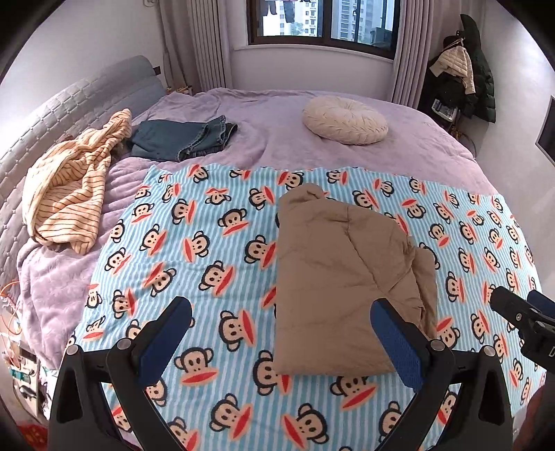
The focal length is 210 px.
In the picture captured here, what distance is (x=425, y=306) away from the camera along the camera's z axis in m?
0.29

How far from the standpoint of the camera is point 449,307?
1.151 feet

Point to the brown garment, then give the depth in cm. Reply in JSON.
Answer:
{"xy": [347, 278], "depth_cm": 30.5}

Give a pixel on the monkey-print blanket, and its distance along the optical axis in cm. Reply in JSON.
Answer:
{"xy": [194, 250], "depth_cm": 47.2}

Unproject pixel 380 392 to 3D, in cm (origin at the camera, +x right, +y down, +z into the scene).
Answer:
(17.4, 27.0, 26.7)

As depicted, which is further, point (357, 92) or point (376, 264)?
point (357, 92)

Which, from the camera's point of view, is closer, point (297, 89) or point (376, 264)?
point (376, 264)

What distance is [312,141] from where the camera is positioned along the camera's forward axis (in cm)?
75.0

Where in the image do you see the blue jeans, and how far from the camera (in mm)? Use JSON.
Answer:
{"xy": [180, 137], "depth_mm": 751}

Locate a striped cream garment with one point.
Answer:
(69,194)

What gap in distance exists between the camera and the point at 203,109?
1.01 metres

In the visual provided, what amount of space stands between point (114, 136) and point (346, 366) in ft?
3.33

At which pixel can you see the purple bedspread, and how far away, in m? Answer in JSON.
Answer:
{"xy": [278, 115], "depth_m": 0.924}

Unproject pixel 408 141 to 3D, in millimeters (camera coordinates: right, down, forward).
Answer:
(586, -432, 770)

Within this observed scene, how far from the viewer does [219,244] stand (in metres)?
0.48

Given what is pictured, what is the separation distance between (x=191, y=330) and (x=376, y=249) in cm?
36.0

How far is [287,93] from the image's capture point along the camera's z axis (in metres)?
1.15

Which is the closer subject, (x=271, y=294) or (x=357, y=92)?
(x=271, y=294)

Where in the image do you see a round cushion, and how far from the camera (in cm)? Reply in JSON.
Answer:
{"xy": [345, 120], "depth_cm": 67.4}

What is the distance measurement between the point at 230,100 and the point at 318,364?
4.595 feet

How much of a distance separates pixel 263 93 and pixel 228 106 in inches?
10.97

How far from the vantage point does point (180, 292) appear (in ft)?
1.32

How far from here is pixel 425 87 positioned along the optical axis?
1176mm
